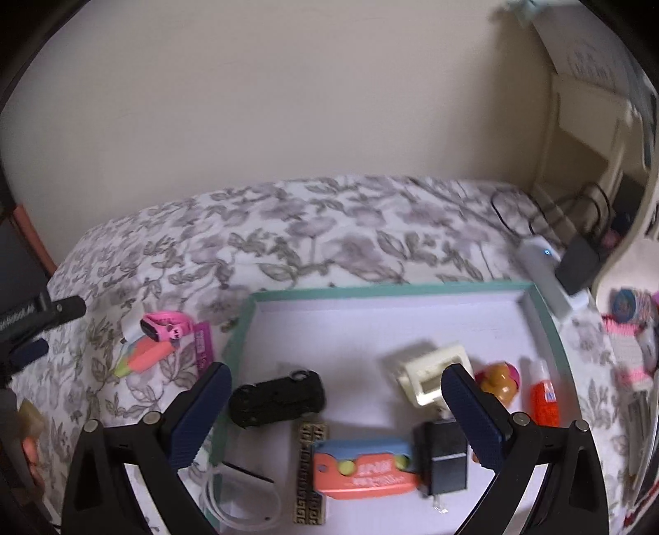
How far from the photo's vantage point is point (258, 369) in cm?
21.3

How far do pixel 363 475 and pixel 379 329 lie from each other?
5.20 inches

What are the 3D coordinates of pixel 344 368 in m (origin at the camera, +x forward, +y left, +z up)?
(0.207, -0.008, -0.067)

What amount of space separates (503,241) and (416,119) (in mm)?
277

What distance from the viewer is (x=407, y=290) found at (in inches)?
8.89

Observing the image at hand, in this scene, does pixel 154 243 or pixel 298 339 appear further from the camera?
pixel 154 243

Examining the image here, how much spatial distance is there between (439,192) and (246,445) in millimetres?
440

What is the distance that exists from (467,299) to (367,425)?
153mm

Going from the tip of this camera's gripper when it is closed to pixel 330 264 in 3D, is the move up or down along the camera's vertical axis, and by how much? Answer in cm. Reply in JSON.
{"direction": "up", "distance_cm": 6.6}

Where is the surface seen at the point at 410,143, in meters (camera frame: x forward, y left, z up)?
(0.412, -0.147, 0.280)

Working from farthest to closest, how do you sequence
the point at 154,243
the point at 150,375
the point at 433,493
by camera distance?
the point at 154,243
the point at 150,375
the point at 433,493

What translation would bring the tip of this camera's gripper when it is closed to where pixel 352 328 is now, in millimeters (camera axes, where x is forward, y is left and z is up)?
(103, -16, 1)

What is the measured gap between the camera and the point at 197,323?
0.841 feet

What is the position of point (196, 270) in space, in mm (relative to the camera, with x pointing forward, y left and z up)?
(310, 188, 26)

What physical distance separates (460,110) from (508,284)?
0.364 meters

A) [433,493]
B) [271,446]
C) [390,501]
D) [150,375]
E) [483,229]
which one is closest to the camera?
[433,493]

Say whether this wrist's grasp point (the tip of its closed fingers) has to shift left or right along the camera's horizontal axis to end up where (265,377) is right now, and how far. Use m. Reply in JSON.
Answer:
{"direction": "left", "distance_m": 0.061}

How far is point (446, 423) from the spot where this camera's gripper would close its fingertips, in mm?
82

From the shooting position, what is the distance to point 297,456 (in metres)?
0.161

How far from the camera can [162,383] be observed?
0.209 metres

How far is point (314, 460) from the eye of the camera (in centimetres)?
12.9

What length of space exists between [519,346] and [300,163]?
47.2 centimetres

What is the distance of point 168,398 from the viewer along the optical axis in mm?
199

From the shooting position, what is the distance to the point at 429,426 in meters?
0.131

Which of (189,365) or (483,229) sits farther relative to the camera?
(483,229)

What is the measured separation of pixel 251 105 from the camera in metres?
0.370
